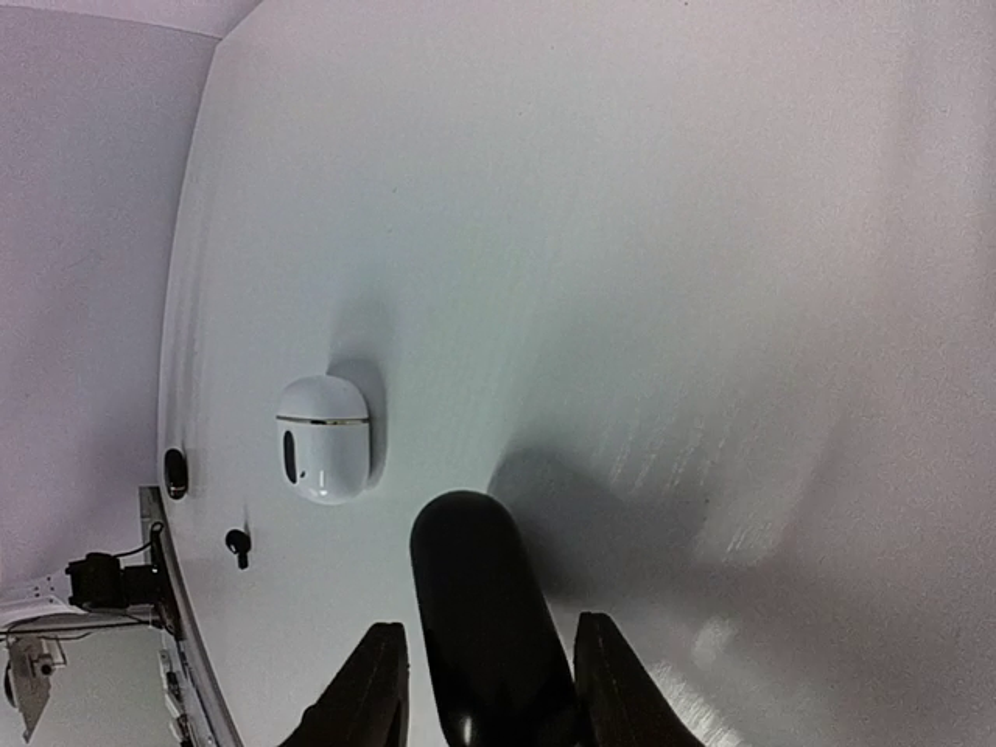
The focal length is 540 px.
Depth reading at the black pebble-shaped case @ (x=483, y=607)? 9 cm
